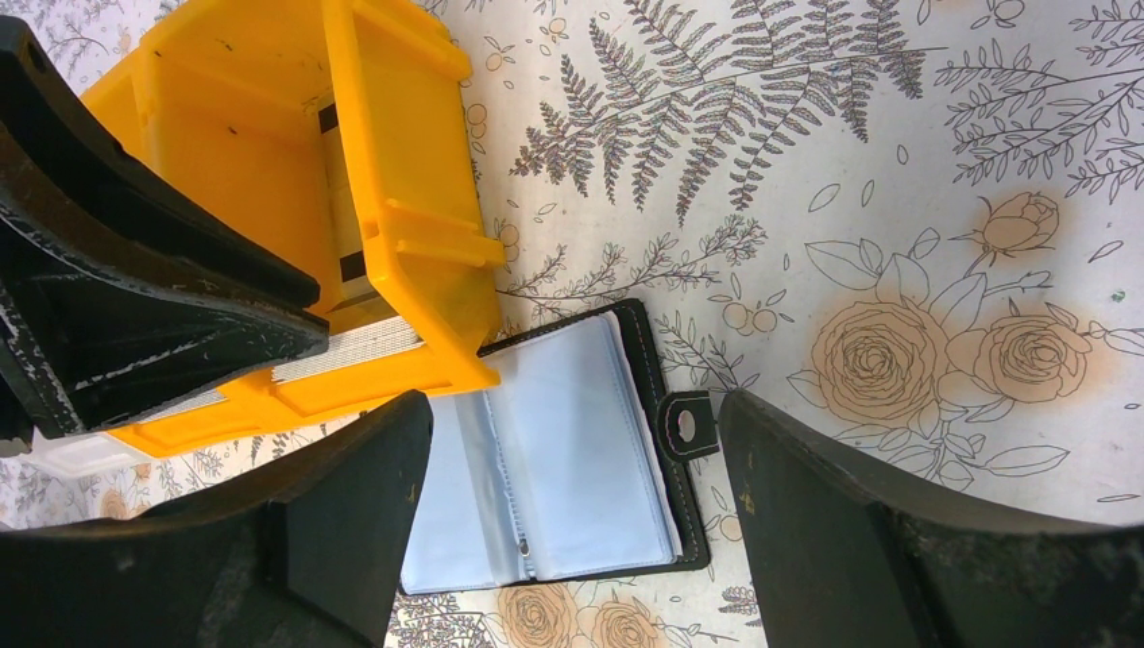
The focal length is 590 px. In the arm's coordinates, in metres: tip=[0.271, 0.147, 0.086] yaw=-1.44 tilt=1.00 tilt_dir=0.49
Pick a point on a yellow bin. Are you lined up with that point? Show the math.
Yellow bin: at (208, 101)
Where the gripper would land if it went straight down: (679, 384)
Error right in the picture ≈ -0.199 m
Error up in the picture ≈ 0.127 m
Picture right, in the arm's axes = (cos(yaw), sin(yaw)) = (cos(-1.44), sin(-1.44)) = (0.130, -0.991)
Picture up, in the arm's axes = (-sin(yaw), cos(yaw)) = (0.991, 0.130)
Move = error right × picture right + error up × picture up = -0.199 × (0.130, -0.991) + 0.127 × (0.991, 0.130) = (0.100, 0.214) m
Goal = tip + move = (0.271, 0.147) + (0.100, 0.214) = (0.371, 0.361) m
Length of the move = √(0.100² + 0.214²) = 0.236 m
Lined up (within 0.02 m)? 0.236 ≥ 0.02, so no
